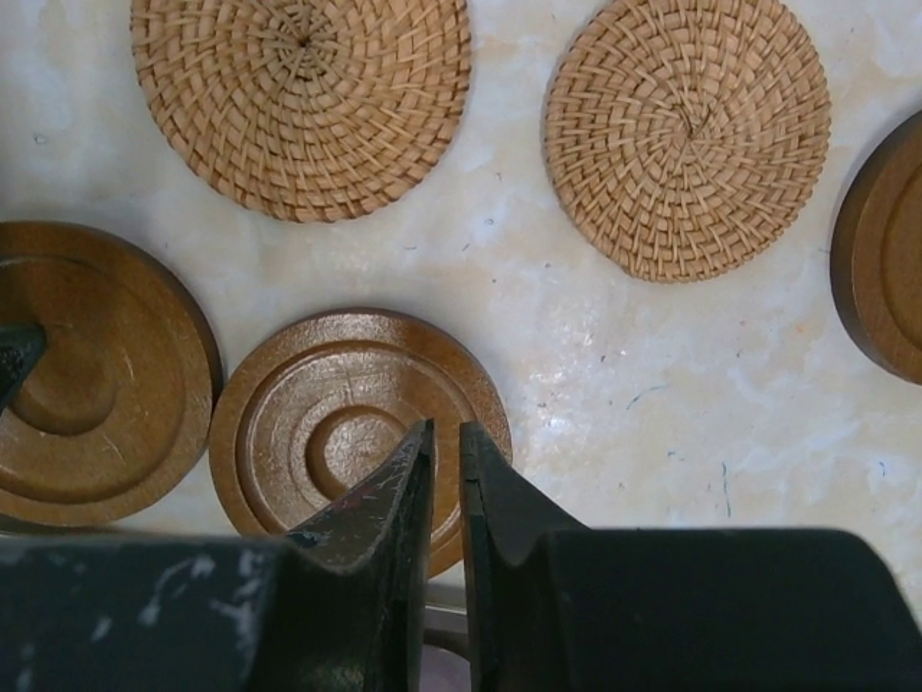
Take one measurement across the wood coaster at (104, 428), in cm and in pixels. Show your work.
Physical size ≈ 10.3 cm
Opposite edges: (110, 235), (110, 521)
Size in pixels = 521 - 235 = 286 px
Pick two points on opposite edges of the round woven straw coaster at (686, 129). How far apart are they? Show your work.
Physical size ≈ 10.0 cm
Opposite edges: (545, 141), (827, 141)
Size in pixels = 827 - 545 = 282 px
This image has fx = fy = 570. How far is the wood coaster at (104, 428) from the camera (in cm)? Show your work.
Depth = focal length × physical size / size in pixels = 570 × 10.3 / 286 = 20.5 cm
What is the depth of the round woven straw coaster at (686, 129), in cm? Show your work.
Depth = focal length × physical size / size in pixels = 570 × 10.0 / 282 = 20.2 cm
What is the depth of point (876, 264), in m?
0.199
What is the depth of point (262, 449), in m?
0.203
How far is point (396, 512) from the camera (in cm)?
8.4
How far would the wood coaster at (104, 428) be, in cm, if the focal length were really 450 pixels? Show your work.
Depth = focal length × physical size / size in pixels = 450 × 10.3 / 286 = 16.2 cm
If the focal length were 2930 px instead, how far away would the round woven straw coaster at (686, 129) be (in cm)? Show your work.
Depth = focal length × physical size / size in pixels = 2930 × 10.0 / 282 = 103.9 cm
